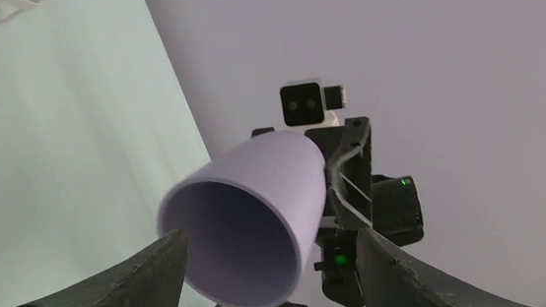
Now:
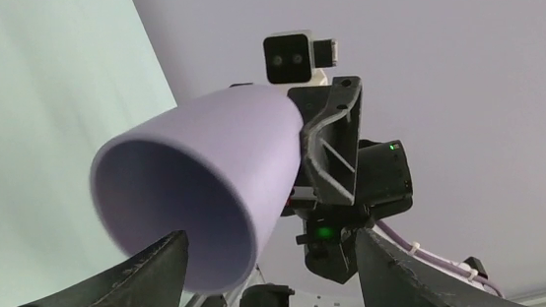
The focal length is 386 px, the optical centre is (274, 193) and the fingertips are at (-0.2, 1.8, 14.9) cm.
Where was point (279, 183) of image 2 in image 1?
[311, 211]
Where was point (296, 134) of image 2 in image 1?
[321, 169]
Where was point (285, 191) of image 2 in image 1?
[316, 218]
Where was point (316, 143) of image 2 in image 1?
[338, 177]
